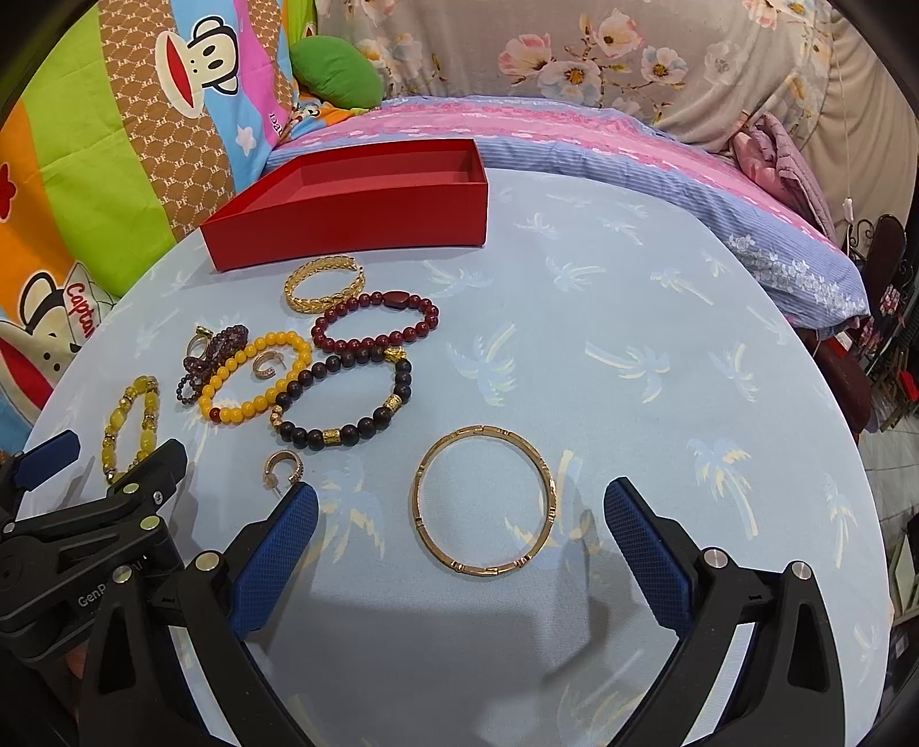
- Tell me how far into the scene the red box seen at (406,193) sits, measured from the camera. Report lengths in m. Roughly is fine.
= 0.22
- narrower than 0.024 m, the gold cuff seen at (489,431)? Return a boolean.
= false
